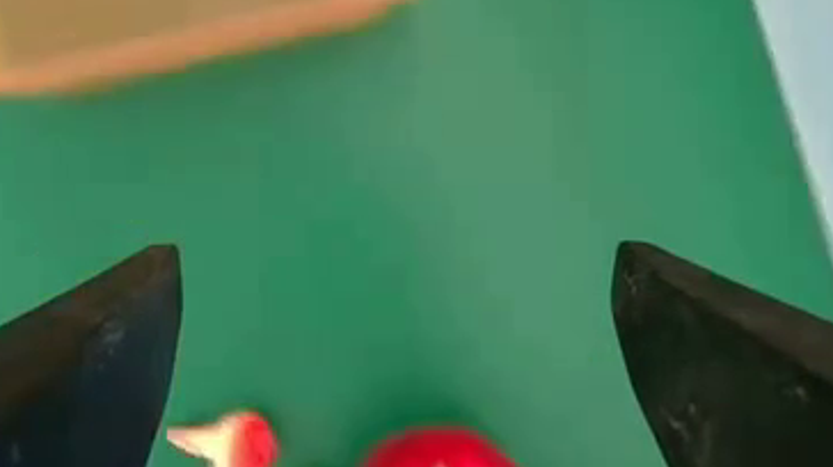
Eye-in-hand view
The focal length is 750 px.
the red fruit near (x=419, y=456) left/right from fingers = right by 0.02 m
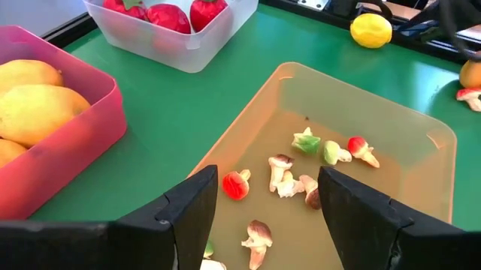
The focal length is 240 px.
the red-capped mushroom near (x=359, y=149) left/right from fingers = right by 0.12 m
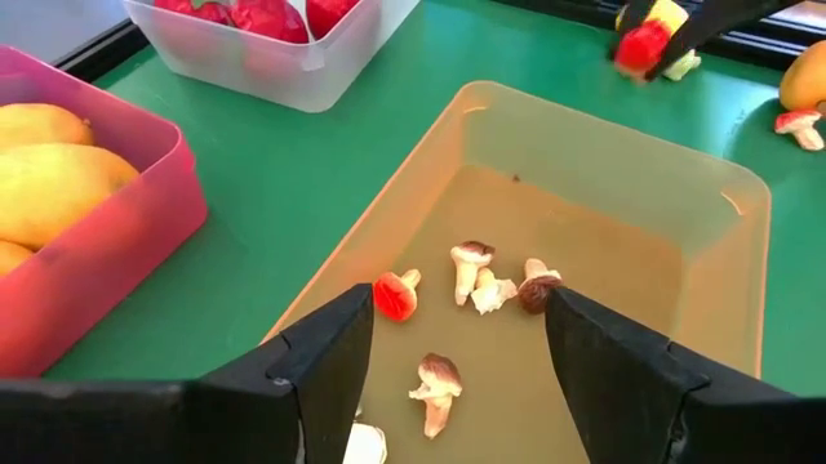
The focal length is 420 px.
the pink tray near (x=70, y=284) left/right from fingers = left by 0.19 m
